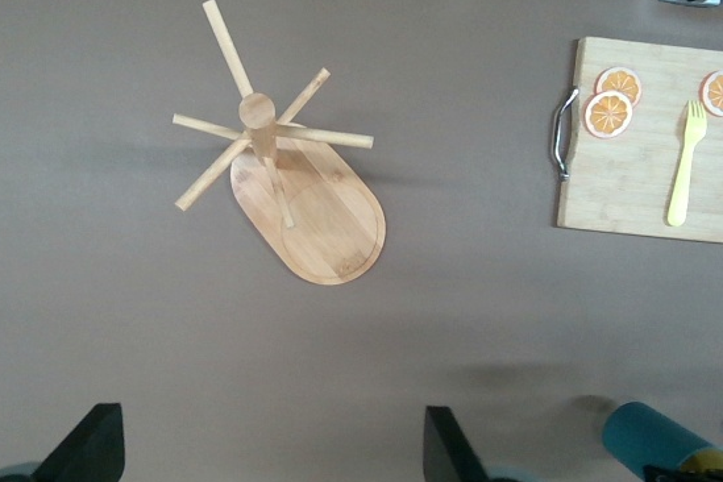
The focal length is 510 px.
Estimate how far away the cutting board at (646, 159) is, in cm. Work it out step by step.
Actual size ≈ 23.7 cm
Endpoints: (639, 233), (659, 45)
Size in pixels = sqrt((659 - 639)^2 + (233 - 45)^2) = 189 px
Distance = focal length * actual size / size in pixels = 510 * 23.7 / 189 = 64.0 cm
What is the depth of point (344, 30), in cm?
62.8
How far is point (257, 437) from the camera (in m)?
0.651
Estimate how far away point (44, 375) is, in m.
0.632
